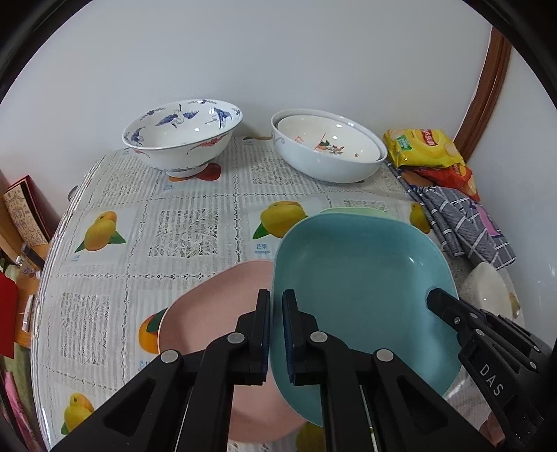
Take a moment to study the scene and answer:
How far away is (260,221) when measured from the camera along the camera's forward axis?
9.78 inches

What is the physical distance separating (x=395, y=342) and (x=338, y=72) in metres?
0.448

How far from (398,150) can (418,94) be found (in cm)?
20.9

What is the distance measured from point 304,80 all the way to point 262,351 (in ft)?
1.412

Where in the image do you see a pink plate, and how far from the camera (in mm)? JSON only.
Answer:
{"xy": [209, 330], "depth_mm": 171}

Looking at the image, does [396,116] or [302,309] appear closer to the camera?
[302,309]

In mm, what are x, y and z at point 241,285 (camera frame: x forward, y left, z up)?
(188, 30, -39)

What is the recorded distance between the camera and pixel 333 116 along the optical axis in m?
0.360

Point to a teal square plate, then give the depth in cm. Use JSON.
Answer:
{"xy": [362, 278], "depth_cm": 15.8}

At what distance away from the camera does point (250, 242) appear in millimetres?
233

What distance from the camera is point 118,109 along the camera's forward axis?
0.885 ft

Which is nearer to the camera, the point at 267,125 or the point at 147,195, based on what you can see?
the point at 147,195

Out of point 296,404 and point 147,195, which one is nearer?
point 296,404

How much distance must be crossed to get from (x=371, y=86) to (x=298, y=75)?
0.542 feet

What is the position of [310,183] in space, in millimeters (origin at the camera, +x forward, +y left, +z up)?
(316, -55, 89)

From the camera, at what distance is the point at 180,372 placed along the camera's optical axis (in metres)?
0.062

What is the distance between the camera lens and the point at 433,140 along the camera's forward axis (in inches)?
13.01

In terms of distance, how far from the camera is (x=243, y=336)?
80 mm

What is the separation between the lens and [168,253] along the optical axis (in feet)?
0.698

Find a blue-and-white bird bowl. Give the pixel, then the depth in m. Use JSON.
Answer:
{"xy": [181, 139], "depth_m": 0.317}
